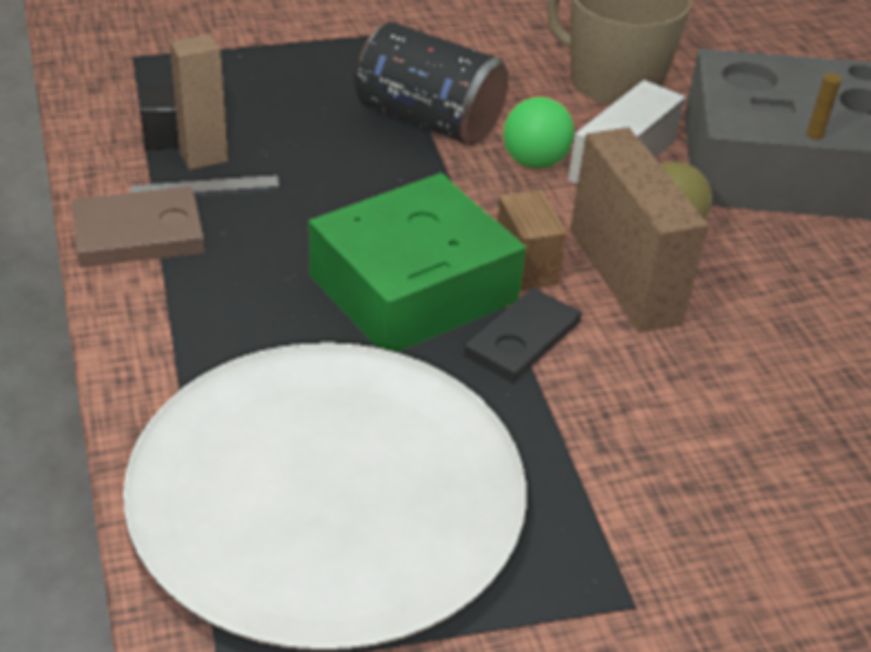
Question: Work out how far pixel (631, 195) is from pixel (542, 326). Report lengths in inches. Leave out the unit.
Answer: 4

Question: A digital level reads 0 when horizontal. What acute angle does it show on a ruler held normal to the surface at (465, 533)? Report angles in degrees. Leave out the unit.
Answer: 88

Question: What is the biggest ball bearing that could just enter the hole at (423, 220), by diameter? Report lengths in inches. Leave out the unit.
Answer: 1

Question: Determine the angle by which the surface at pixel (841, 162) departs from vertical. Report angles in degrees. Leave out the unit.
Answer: 0

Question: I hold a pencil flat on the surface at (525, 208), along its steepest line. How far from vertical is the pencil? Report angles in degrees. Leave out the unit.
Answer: 90

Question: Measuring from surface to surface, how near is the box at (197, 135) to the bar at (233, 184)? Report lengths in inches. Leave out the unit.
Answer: 1

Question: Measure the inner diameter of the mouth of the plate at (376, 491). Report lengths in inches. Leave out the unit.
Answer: 9

